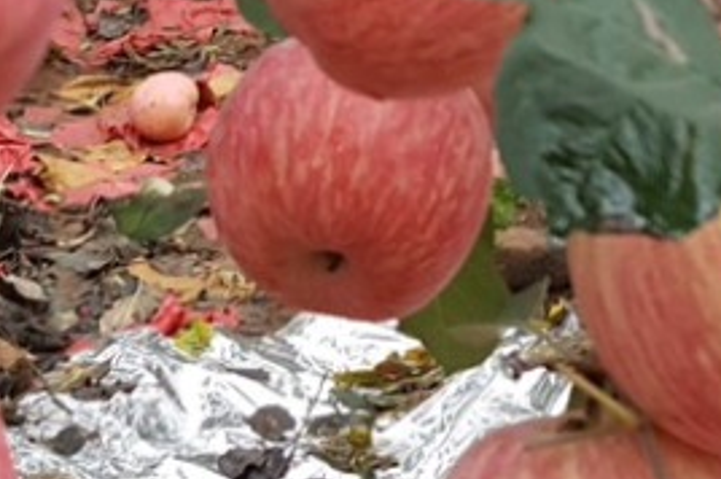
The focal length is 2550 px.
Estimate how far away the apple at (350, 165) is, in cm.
90.6
